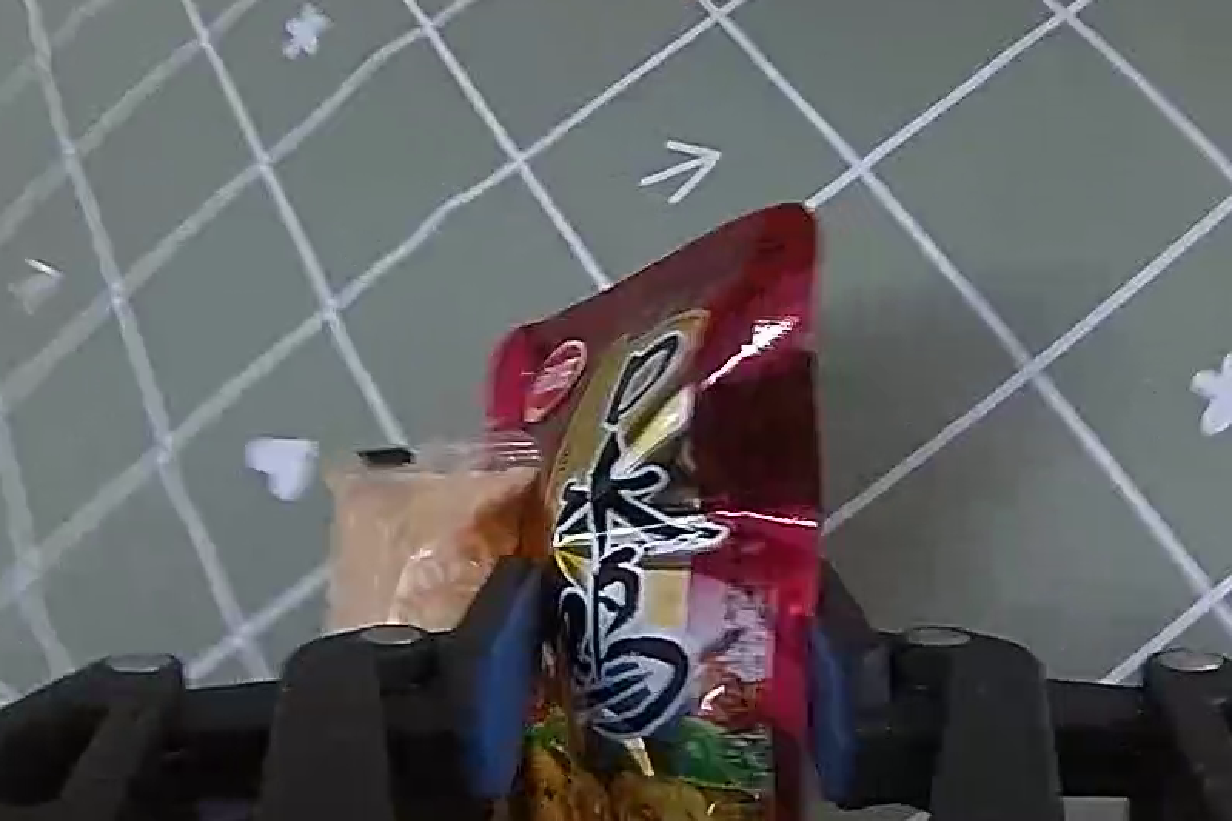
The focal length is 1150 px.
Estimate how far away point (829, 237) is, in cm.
19.9
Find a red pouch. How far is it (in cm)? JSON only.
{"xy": [672, 541], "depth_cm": 11.7}
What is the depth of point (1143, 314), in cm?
17.6
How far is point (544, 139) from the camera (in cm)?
22.6
